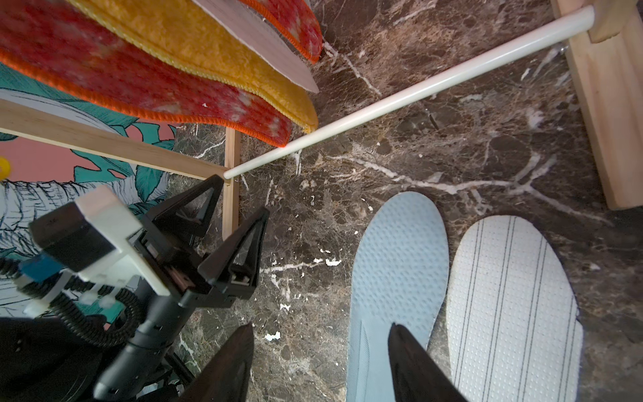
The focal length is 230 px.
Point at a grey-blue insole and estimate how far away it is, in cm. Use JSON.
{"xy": [396, 258], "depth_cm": 21.3}
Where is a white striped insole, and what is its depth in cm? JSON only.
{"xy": [507, 299], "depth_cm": 16.3}
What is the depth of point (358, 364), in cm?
22.0
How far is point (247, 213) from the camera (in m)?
0.369
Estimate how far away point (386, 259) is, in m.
0.217
